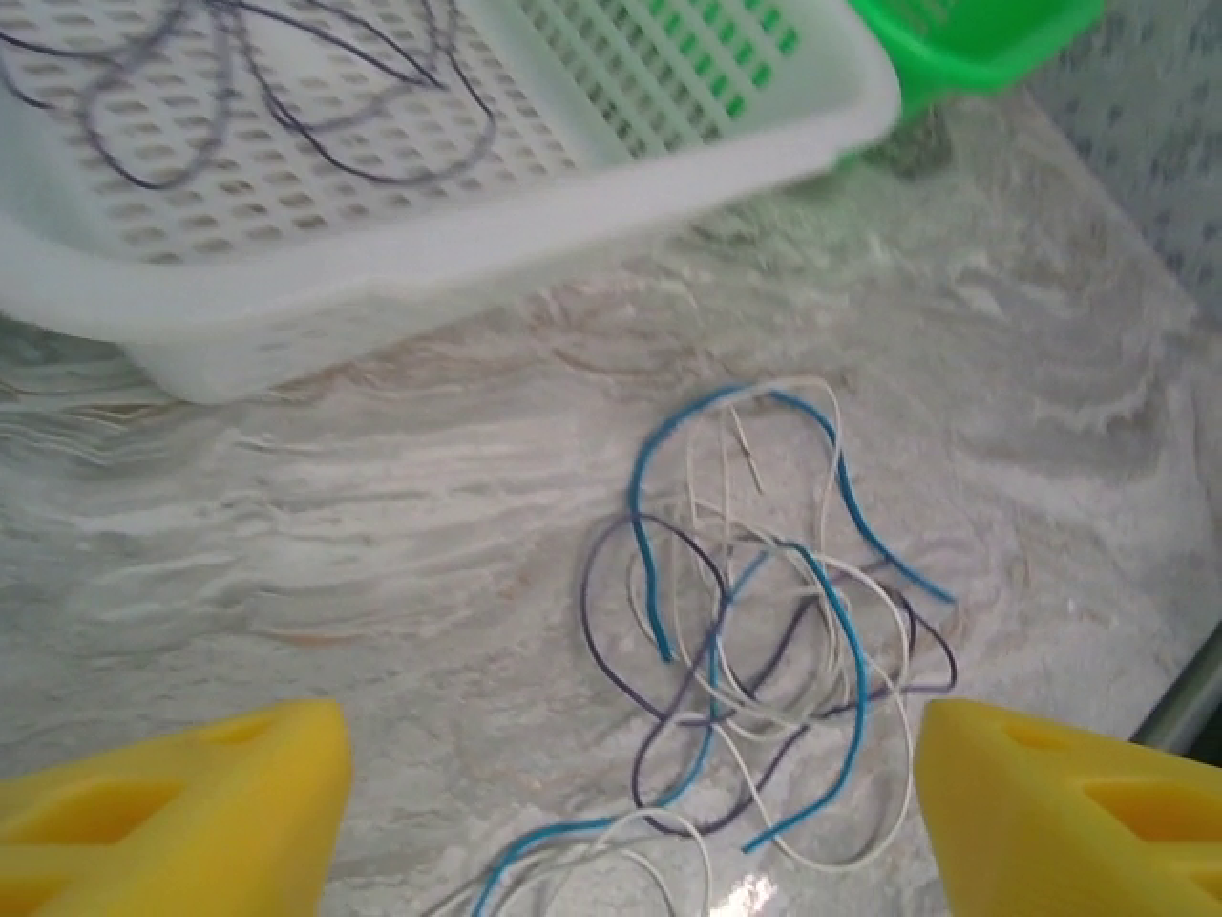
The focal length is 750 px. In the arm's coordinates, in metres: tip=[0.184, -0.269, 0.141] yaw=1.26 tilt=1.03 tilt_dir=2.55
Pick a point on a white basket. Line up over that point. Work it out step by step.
White basket: pixel (646, 113)
Spot straight below the gripper: (427, 817)
Offset right in the image ≈ 0.045 m
Offset up in the image ≈ 0.254 m
Image right, in the arm's axes = (cos(yaw), sin(yaw)) = (cos(1.26), sin(1.26)) = (0.306, 0.952)
Image up, in the arm's axes = (-sin(yaw), cos(yaw)) = (-0.952, 0.306)
Move = offset right · image right + offset up · image up = 0.045 · (0.306, 0.952) + 0.254 · (-0.952, 0.306) = (-0.228, 0.121) m
Goal = tip + move = (0.184, -0.269) + (-0.228, 0.121) = (-0.044, -0.148) m
Length of the move = √((-0.228)² + 0.121²) = 0.258 m
Lined up before the move (within 0.02 m)? 0.258 ≥ 0.02, so no
